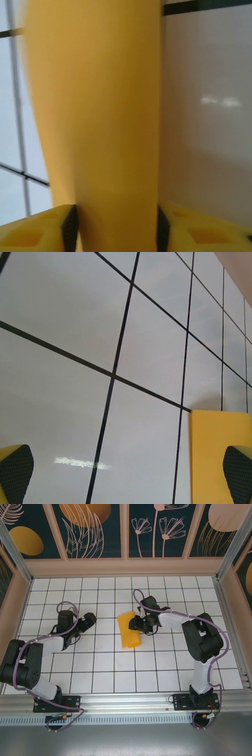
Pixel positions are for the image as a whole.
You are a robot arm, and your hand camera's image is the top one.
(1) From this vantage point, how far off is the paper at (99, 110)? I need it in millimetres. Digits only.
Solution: 96
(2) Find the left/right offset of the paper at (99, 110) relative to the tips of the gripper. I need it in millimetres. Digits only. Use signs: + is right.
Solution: -7
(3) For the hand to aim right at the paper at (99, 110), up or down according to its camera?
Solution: up
